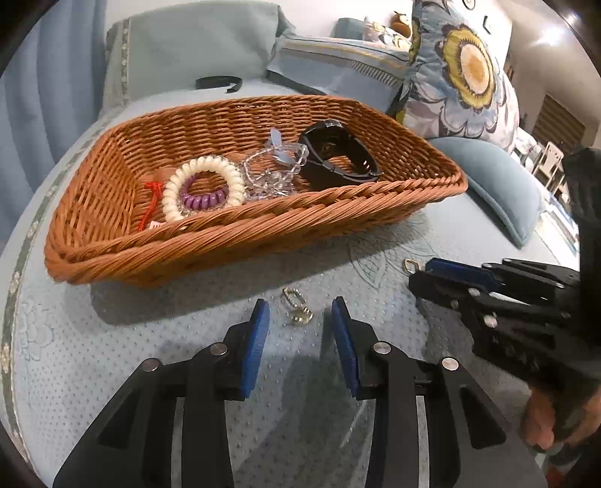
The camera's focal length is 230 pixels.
point <260, 427> compared to point <151, 365>, nearer ... point <151, 365>
camera range to point <269, 236> ... 87 millimeters
lens-to-point <145, 281> distance ... 111 millimeters
